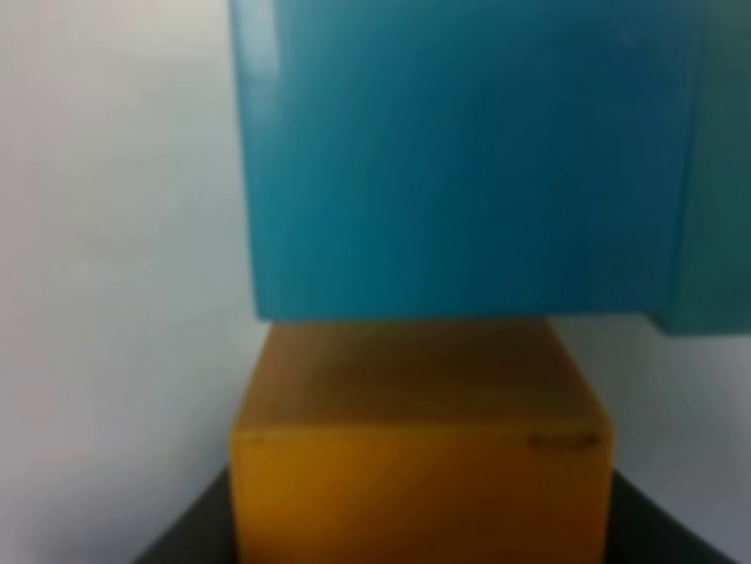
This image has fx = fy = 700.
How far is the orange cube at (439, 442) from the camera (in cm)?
8.1
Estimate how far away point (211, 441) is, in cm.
11.4
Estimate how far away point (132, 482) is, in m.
0.10
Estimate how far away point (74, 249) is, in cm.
10.4
